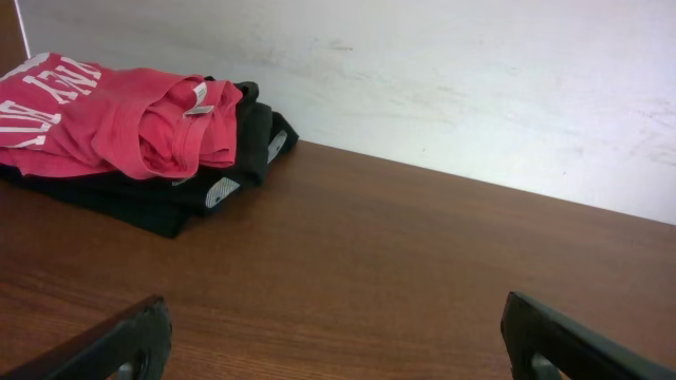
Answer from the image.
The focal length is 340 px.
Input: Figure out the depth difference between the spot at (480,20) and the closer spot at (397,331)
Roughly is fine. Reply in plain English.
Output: Around 21 cm, I think.
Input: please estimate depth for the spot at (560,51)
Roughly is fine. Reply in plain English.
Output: Approximately 53 cm.
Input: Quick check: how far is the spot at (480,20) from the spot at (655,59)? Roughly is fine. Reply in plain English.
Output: Approximately 28 cm.
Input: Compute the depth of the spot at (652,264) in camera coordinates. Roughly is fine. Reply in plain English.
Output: Maybe 52 cm.
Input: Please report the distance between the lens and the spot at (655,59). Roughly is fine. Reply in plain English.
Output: 53 cm from the camera.
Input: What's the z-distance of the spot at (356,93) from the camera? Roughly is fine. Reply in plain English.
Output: Depth: 58 cm.
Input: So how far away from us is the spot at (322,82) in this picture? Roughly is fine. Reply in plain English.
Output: I'd estimate 58 cm.
